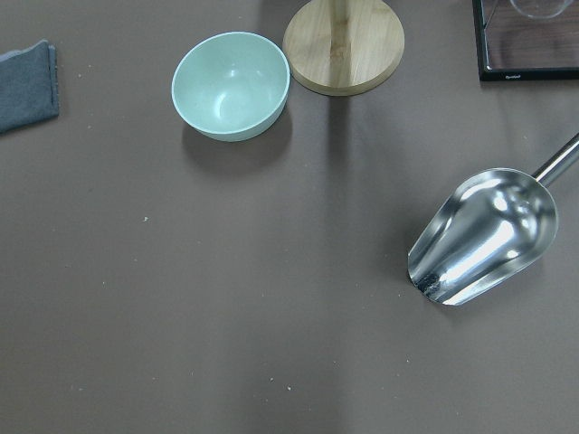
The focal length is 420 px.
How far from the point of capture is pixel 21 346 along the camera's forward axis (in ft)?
1.504

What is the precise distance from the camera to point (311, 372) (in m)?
0.412

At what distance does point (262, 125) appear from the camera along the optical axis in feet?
1.488

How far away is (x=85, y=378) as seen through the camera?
439mm

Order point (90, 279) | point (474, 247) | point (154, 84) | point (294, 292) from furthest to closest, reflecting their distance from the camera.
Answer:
1. point (154, 84)
2. point (90, 279)
3. point (294, 292)
4. point (474, 247)

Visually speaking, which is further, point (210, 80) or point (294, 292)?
point (210, 80)

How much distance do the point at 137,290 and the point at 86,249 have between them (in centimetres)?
8.4

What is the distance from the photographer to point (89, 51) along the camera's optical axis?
57.6cm

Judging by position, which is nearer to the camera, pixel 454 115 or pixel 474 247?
pixel 474 247

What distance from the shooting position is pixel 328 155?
48.2 cm

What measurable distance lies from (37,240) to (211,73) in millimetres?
288

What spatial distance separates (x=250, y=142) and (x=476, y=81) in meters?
0.274

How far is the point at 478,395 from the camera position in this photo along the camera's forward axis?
38.7cm

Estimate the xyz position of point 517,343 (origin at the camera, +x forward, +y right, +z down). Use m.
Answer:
(0.396, 0.216, 0.121)

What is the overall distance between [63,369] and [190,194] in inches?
9.06

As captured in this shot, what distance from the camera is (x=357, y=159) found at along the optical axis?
0.476m

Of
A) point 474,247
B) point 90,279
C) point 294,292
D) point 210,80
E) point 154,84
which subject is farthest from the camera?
point 154,84

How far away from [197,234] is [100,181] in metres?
0.146

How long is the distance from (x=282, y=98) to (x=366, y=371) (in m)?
0.293

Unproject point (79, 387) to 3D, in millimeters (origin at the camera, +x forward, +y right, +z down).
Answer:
(437, -221, 180)

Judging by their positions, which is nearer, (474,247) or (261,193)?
(474,247)

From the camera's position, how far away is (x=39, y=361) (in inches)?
17.75

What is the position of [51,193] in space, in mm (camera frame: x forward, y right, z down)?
(514, -294, -27)
